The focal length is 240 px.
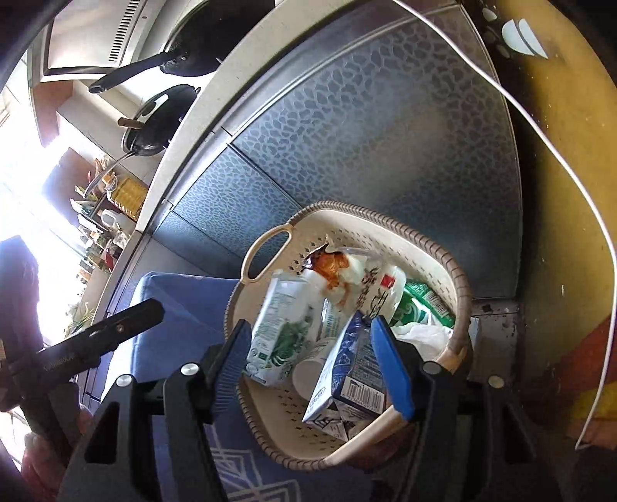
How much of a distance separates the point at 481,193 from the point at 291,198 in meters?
0.305

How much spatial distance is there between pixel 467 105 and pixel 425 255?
17.7cm

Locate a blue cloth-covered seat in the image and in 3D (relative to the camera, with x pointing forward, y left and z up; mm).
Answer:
[174,317], at (346, 230, -89)

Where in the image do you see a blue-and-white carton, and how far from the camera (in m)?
[349,371], 0.140 m

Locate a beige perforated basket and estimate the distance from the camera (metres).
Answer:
(459, 278), 0.129 metres

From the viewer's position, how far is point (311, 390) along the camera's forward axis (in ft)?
0.708

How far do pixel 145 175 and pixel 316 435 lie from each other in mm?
1383

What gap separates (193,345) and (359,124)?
1.224ft

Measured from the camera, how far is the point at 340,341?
0.179 metres

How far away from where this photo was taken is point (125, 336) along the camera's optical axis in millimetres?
116

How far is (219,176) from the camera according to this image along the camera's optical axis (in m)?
0.402

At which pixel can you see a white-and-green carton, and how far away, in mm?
(284,328), 216 mm

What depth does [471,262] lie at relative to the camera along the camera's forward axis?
0.382 metres

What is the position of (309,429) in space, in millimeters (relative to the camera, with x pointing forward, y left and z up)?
(197, 1, -165)

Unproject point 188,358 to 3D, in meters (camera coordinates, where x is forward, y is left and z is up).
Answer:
(0.267, 0.162, -0.125)

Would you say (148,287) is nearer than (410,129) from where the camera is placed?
No

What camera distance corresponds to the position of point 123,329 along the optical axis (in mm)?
115

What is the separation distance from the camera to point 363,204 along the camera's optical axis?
0.362 meters

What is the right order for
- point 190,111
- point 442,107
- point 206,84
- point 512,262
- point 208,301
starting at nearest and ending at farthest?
point 442,107
point 206,84
point 190,111
point 512,262
point 208,301

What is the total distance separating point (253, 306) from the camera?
1.144 feet

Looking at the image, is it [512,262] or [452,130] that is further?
[512,262]
